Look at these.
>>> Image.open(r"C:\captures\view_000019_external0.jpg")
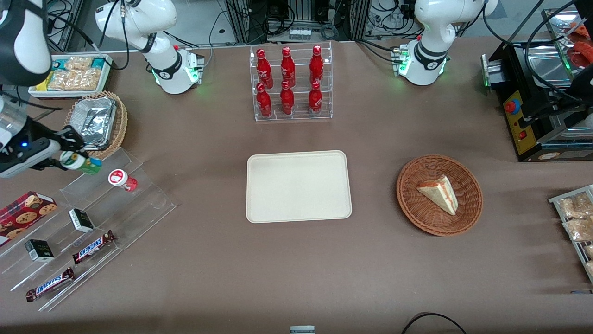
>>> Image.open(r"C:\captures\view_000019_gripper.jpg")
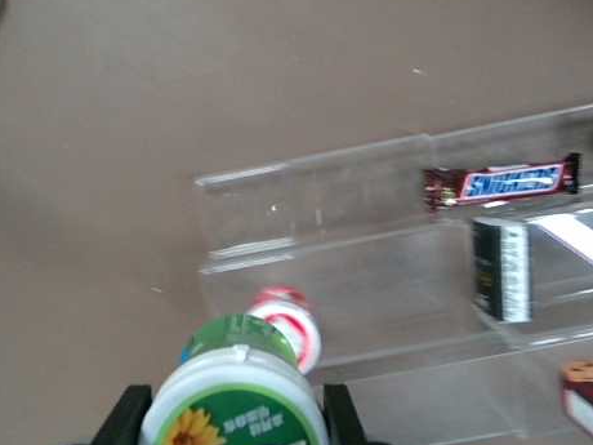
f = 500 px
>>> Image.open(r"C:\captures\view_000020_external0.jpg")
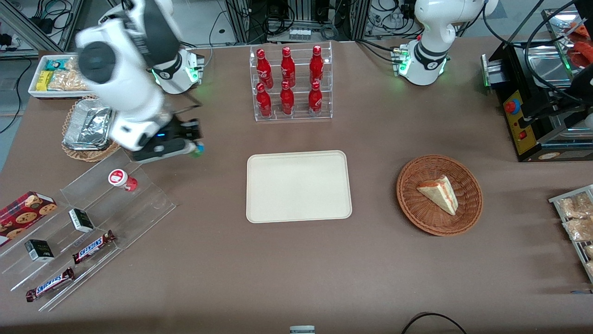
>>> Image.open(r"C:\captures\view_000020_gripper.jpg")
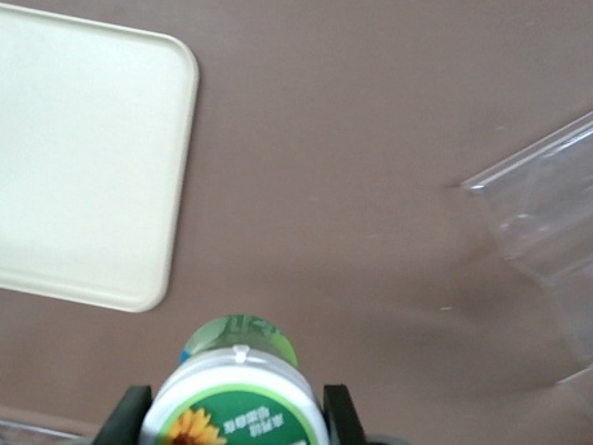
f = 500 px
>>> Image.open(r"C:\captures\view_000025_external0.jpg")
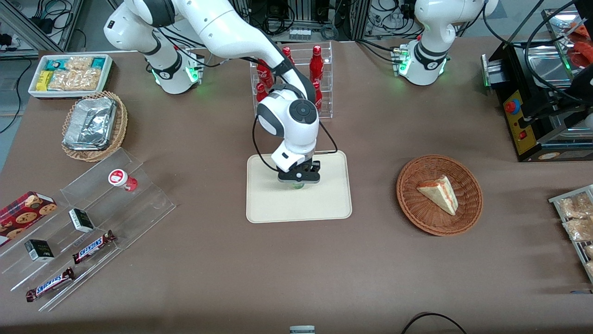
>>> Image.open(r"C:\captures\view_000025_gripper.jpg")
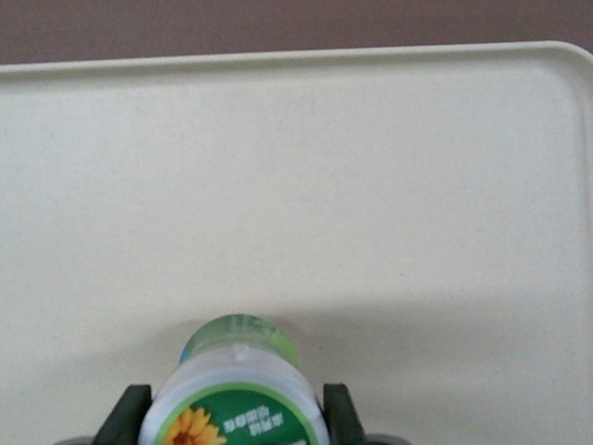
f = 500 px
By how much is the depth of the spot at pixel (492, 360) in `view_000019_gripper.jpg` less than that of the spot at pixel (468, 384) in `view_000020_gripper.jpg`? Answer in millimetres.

151 millimeters

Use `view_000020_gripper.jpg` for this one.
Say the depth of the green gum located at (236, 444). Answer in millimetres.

134 millimeters

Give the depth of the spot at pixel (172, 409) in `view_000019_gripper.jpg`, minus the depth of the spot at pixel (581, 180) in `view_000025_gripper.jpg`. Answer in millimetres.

-132 millimeters

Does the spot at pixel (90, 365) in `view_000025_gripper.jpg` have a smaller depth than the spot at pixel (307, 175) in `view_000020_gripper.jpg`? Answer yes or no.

yes

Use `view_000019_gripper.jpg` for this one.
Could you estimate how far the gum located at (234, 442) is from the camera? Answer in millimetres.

128 millimeters

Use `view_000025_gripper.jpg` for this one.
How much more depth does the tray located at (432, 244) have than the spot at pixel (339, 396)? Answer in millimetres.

116 millimeters

